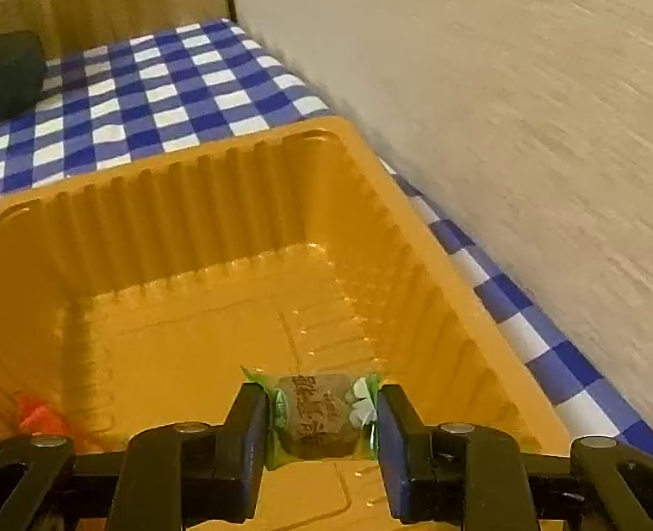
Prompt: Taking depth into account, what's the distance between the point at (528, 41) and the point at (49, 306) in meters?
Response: 0.280 meters.

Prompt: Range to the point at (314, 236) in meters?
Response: 0.373 meters.

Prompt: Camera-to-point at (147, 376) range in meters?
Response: 0.309 meters.

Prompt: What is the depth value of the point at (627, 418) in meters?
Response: 0.261 meters.

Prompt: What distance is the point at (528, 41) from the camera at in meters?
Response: 0.262 meters.

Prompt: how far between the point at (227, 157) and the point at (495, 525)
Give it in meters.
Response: 0.301 meters.

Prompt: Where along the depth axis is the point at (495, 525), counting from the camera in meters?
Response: 0.069 meters.

